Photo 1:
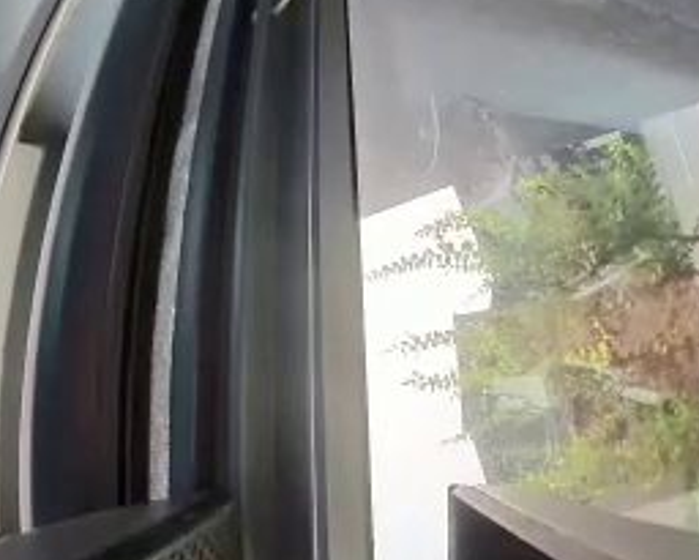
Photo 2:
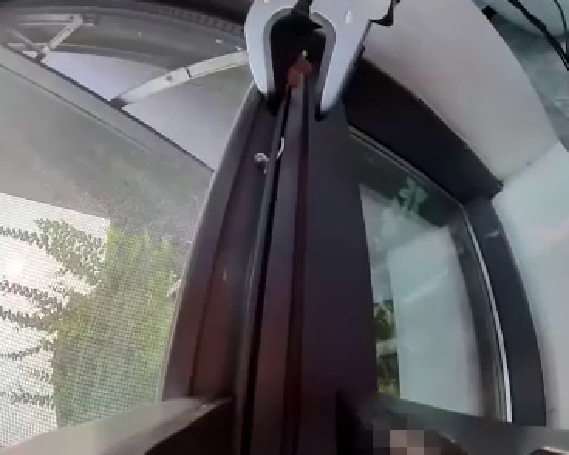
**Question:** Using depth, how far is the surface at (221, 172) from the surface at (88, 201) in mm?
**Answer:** About 423 mm, straight-line.

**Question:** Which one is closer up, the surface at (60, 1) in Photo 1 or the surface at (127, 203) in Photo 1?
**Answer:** The surface at (127, 203) in Photo 1, by the look of it.

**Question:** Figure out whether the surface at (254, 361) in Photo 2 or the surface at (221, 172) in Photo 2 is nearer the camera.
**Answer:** The surface at (254, 361) in Photo 2, I think.

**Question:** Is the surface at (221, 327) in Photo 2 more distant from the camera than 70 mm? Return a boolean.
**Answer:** True

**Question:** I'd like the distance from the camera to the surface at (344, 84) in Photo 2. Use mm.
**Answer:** Roughly 195 mm from the viewpoint.

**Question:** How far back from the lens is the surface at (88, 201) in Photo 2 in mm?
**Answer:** I'd say 393 mm.

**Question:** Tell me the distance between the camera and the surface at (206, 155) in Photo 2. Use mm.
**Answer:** Close to 583 mm.

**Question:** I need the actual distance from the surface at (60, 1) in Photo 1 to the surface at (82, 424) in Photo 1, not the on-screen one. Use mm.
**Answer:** Around 295 mm, point to point.

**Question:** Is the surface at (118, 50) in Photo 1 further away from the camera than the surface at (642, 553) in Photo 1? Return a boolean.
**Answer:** True

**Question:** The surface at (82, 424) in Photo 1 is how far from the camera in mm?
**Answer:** Approximately 123 mm.

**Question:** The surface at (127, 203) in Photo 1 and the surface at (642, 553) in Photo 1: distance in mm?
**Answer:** 183 mm

